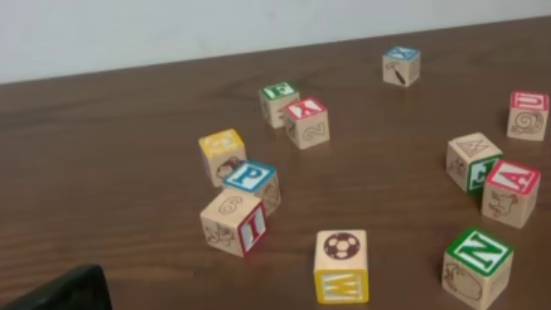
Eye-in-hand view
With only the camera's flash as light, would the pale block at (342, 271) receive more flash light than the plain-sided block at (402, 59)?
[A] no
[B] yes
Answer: [B]
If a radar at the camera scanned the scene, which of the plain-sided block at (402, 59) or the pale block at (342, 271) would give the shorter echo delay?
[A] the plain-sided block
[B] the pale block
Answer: [B]
